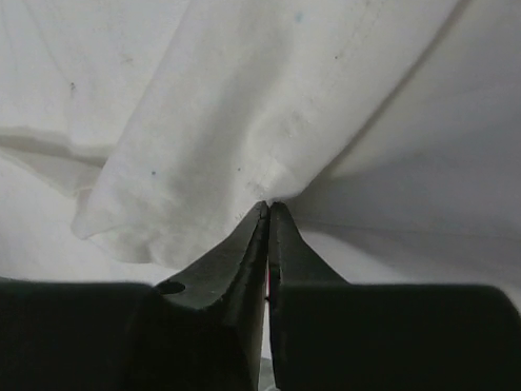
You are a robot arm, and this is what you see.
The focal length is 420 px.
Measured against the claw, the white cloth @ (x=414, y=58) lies right.
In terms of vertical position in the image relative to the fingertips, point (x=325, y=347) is further down.
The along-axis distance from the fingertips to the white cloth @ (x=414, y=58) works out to 8mm.
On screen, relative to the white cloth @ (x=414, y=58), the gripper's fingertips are lower.
